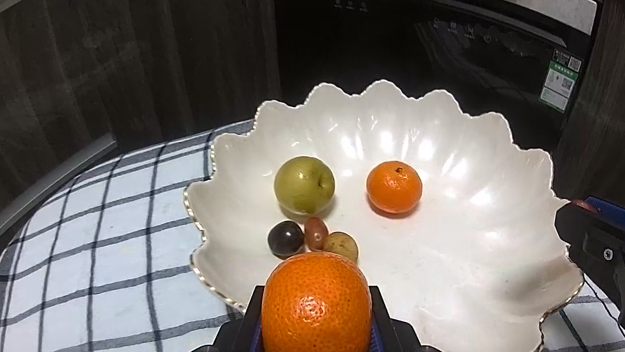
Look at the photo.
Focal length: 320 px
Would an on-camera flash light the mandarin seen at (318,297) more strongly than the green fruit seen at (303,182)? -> yes
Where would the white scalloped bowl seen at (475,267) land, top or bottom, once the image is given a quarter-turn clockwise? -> bottom
